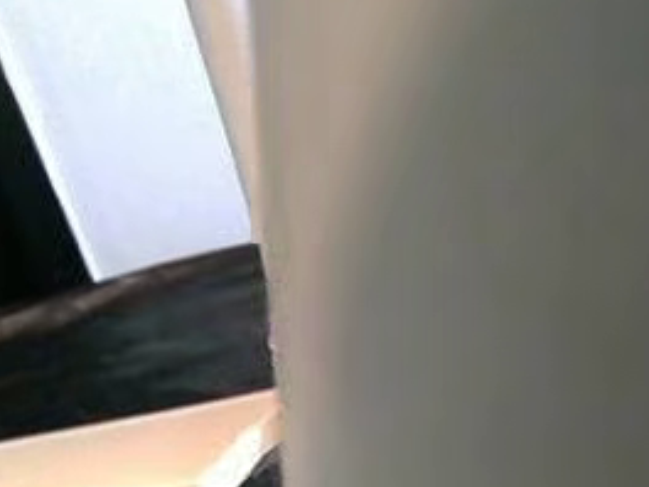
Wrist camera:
what depth is point <40, 1> at
=> approx. 0.643 m
what depth is point <102, 261> at
=> approx. 0.666 m
what depth is point <618, 227> at
=> approx. 0.069 m
